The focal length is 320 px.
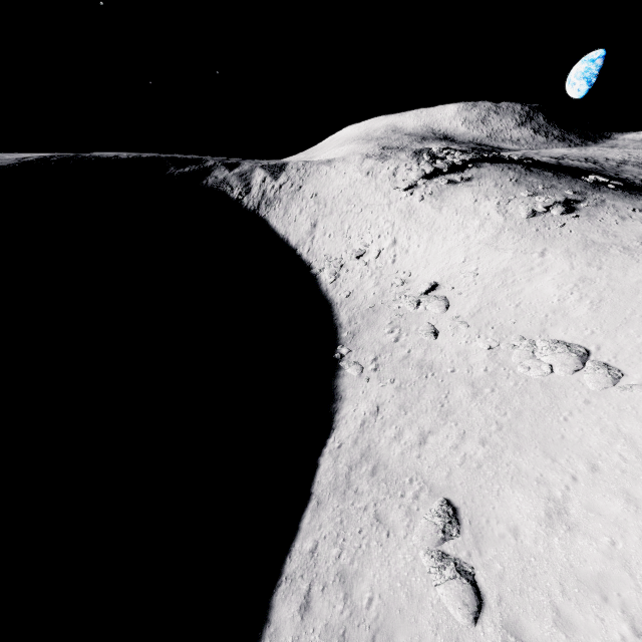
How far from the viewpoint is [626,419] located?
1126cm

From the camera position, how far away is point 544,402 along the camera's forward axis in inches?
520

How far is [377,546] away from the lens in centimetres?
978

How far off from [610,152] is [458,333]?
240 feet

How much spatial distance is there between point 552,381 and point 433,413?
17.1ft

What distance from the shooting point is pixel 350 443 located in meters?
14.5

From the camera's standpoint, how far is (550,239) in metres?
24.2

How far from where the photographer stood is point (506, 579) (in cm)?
819

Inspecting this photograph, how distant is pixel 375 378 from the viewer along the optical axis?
18703 millimetres

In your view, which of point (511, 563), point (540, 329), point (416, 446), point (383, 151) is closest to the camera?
point (511, 563)

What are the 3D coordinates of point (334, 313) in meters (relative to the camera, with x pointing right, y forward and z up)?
(1.12, 26.62, 0.62)

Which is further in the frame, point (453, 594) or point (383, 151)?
point (383, 151)

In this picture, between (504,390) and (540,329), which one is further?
(540,329)

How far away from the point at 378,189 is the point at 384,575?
117ft

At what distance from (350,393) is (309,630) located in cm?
1077

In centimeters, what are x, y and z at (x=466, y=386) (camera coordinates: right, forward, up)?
(717, 1577, -323)

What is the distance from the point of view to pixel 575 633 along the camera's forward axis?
22.5 feet

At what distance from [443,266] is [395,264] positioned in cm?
432

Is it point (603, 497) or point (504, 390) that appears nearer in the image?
point (603, 497)

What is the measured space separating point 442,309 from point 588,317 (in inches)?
308

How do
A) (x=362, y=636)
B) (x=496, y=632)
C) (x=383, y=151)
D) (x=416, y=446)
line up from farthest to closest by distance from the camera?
(x=383, y=151), (x=416, y=446), (x=362, y=636), (x=496, y=632)

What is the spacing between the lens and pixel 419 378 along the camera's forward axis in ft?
57.3

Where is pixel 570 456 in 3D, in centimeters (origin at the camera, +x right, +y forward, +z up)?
(840, 1081, -458)
